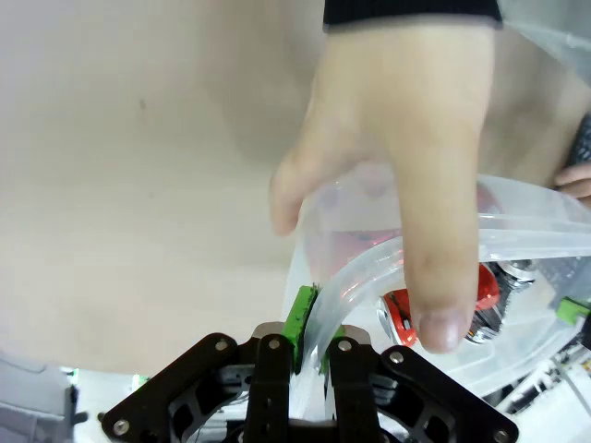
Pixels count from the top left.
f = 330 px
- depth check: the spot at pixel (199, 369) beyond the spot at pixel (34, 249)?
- nope
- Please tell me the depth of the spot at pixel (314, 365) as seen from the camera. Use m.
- ~0.122 m
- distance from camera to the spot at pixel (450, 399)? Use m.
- ~0.084 m
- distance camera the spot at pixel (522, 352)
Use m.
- ~0.291 m
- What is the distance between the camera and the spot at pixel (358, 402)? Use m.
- ~0.082 m
